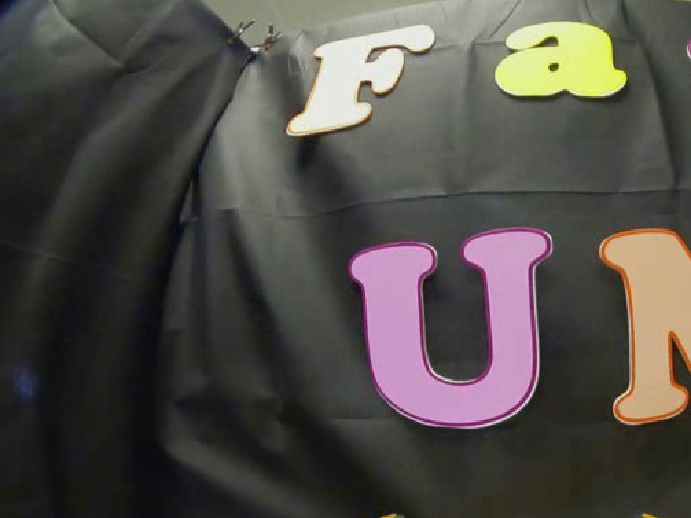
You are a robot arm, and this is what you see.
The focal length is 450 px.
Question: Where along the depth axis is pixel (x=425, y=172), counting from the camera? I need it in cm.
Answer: 77.8 cm.

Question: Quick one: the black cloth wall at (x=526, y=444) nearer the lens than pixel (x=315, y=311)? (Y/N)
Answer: Y.

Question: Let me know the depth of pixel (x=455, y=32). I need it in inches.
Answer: 35.1 in.

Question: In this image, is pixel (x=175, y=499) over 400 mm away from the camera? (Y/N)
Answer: Y.

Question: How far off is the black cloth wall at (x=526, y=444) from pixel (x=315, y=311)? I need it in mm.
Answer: 451 mm.

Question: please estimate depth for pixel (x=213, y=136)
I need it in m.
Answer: 1.089 m.

